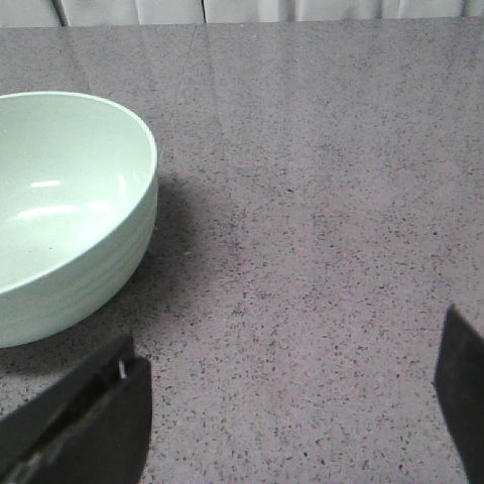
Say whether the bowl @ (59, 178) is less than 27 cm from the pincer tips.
no
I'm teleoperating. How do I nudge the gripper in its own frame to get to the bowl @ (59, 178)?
left: 17.9 cm / down: 3.0 cm / forward: 28.5 cm
